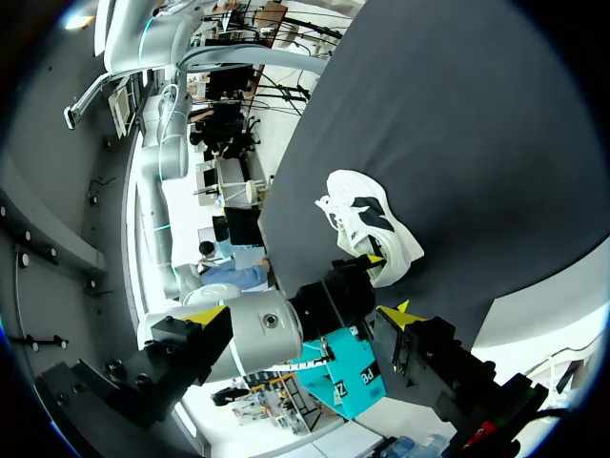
Operator: Say which is more distant from the camera: the surface at column 326, row 139 or the surface at column 470, row 171.
Robot: surface at column 326, row 139
Operator: Am I right that the surface at column 288, row 319 is closer to the camera than the surface at column 196, row 247, or not? Answer yes or no.
Robot: Yes
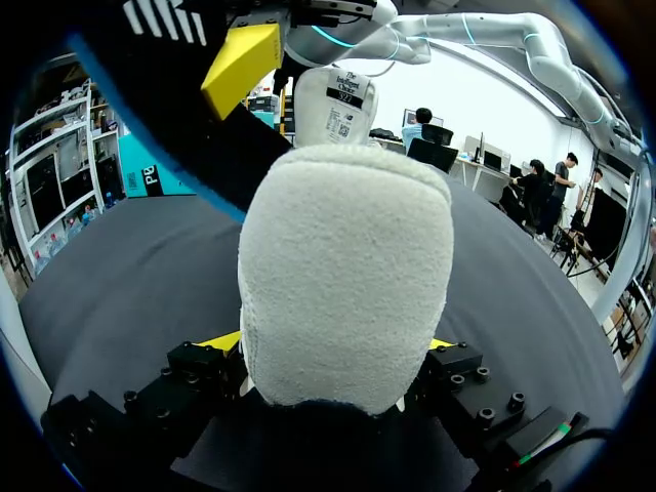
Operator: Say which is more distant from the camera: the surface at column 457, row 105 or the surface at column 424, row 152.
Robot: surface at column 457, row 105
Operator: Am I right that the surface at column 460, row 139 is closer to the camera than the surface at column 156, row 280, or not? Answer yes or no.
Robot: No
